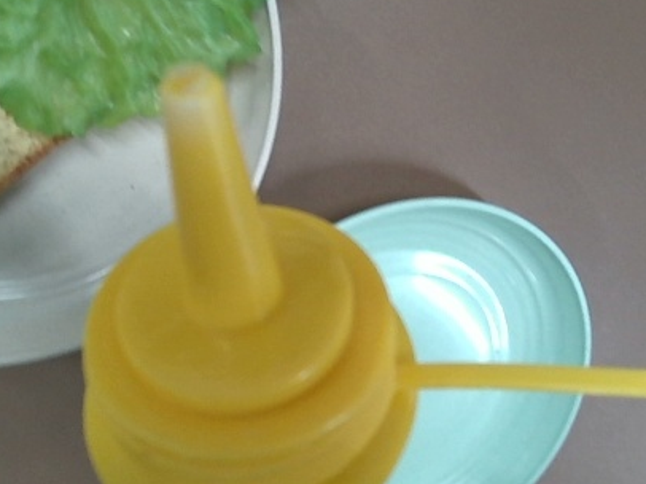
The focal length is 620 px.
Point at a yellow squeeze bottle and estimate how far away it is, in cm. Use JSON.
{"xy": [250, 413], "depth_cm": 8.1}
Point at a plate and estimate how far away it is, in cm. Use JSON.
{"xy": [482, 288], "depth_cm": 29.6}
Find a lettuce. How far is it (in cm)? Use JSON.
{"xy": [62, 2], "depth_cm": 16.7}
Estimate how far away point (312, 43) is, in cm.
23.5
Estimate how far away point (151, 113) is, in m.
0.204
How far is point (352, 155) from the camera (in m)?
0.257
